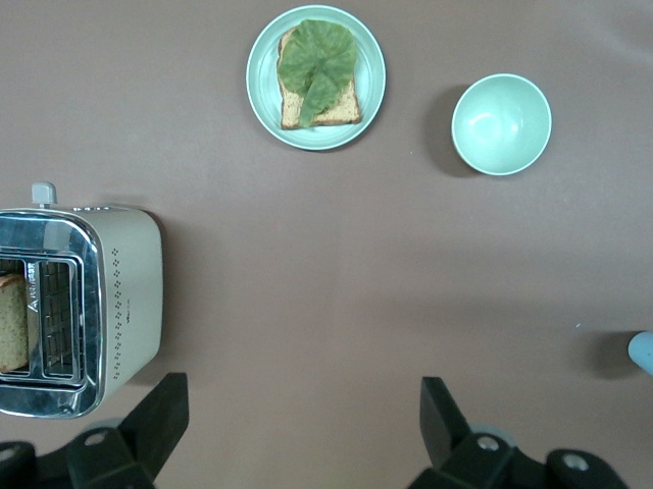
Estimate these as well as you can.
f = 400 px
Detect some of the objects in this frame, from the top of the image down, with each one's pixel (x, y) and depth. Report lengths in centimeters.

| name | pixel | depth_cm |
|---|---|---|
| green lettuce leaf | [317, 62] | 55.1 |
| mint green plate | [262, 89] | 57.2 |
| bread slice | [347, 109] | 56.5 |
| light blue cup | [502, 123] | 57.2 |
| white chrome toaster | [91, 277] | 44.5 |
| bread slice | [13, 323] | 44.4 |

